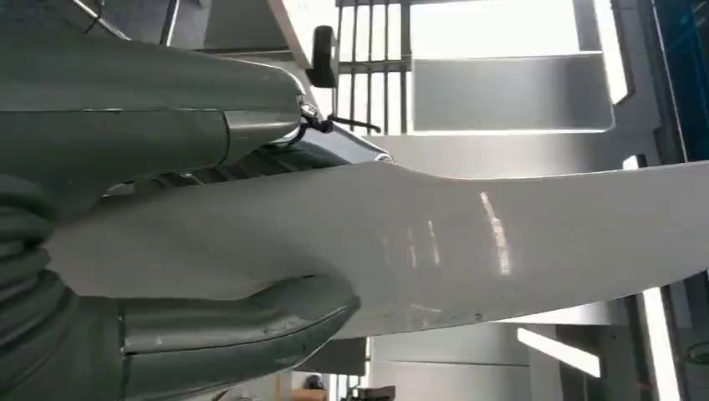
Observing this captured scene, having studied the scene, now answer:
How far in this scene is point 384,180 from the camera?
12.4 cm

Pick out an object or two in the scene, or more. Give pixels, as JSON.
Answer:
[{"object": "panel", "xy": [467, 241]}]
